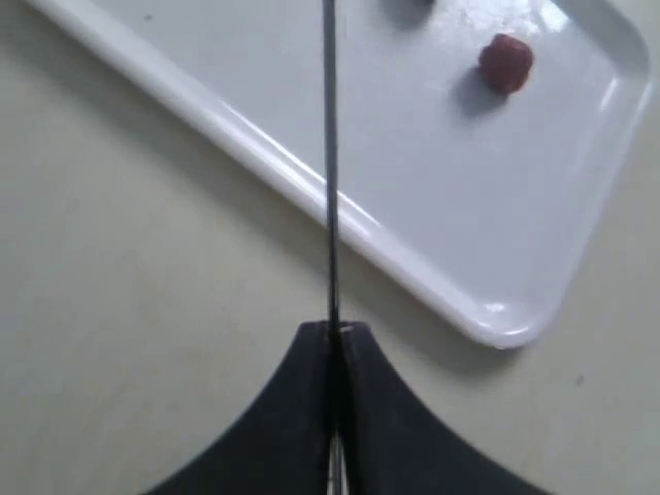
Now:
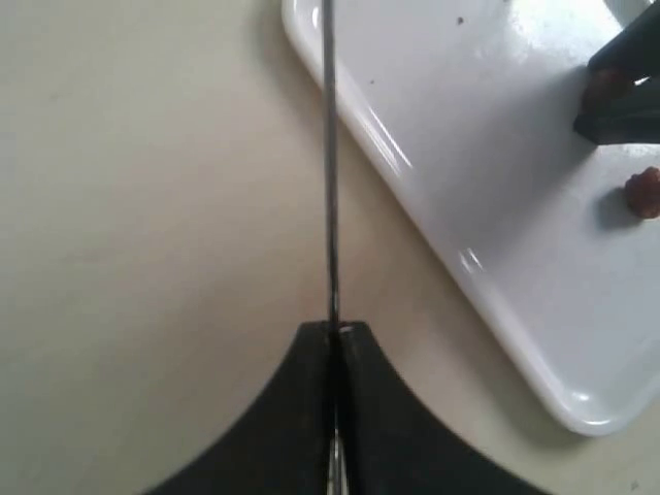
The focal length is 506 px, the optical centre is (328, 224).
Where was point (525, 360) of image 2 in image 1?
[426, 290]
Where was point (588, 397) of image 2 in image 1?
[503, 306]
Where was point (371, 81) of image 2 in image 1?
[144, 18]
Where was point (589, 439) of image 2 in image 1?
[518, 351]
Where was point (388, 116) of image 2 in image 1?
[179, 55]
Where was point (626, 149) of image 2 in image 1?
[470, 21]
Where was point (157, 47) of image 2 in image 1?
out of view
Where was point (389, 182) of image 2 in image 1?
[205, 136]
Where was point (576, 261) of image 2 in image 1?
[451, 162]
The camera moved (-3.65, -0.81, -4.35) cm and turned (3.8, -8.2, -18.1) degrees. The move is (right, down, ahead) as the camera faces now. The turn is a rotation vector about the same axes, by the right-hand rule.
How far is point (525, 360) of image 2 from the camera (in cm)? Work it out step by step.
In image 1: (426, 290)
Lens distortion: small
With the camera's turn undone = (426, 290) rotated by (-3.8, 8.2, 18.1) degrees = (472, 367)
Disparity in x = 472 - 525 = -53 px
Pixels from centre = 472 - 328 = 144 px
Depth = (focal length * move right - pixels from centre * move ahead) / disparity = (506 * (-3.65) - 144 * (-4.35)) / (-53) = (-1846.9 - (-626.4)) / (-53) = -1220.5 / (-53) = 23.0 cm
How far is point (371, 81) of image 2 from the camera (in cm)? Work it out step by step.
In image 1: (144, 18)
Lens distortion: small
With the camera's turn undone = (144, 18) rotated by (-3.8, 8.2, 18.1) degrees = (288, 28)
Disparity in x = 288 - 371 = -83 px
Pixels from centre = 288 - 328 = -40 px
Depth = (focal length * move right - pixels from centre * move ahead) / disparity = (506 * (-3.65) - (-40) * (-4.35)) / (-83) = (-1846.9 - 174) / (-83) = -2020.9 / (-83) = 24.3 cm
